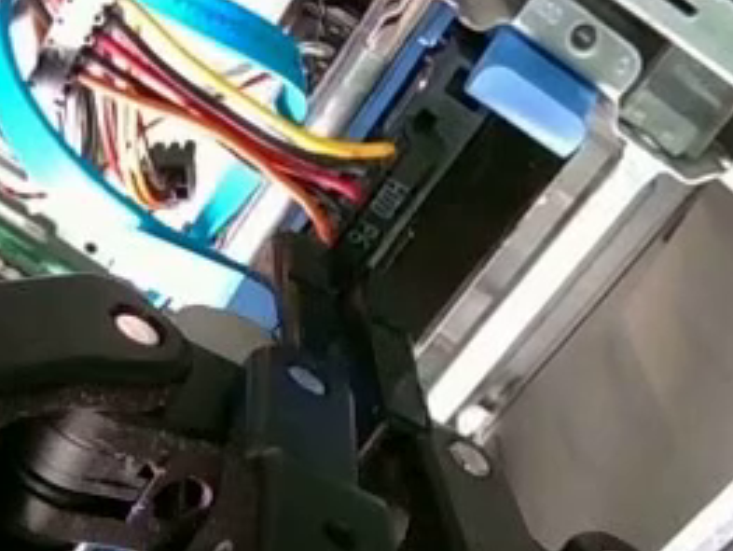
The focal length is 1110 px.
Query: Estimate depth: point x=342, y=328.
Result: The distance between the lens and point x=342, y=328 is 148 mm.
Query: Estimate depth: point x=454, y=236.
Result: The distance between the lens and point x=454, y=236 is 165 mm.
Query: Estimate depth: point x=628, y=88.
Result: The distance between the lens and point x=628, y=88 is 153 mm.
Query: Estimate depth: point x=619, y=521.
Result: The distance between the lens and point x=619, y=521 is 240 mm.
Query: Estimate depth: point x=429, y=521.
Result: The distance between the lens and point x=429, y=521 is 115 mm.
Query: Estimate depth: point x=463, y=241.
Result: The distance between the lens and point x=463, y=241 is 165 mm.
Query: distance from point x=62, y=233 to point x=454, y=236?
Result: The distance of point x=62, y=233 from point x=454, y=236 is about 185 mm.
Query: camera to point x=62, y=233 distance pls
Result: From the viewpoint of this photo, point x=62, y=233 is 320 mm away.
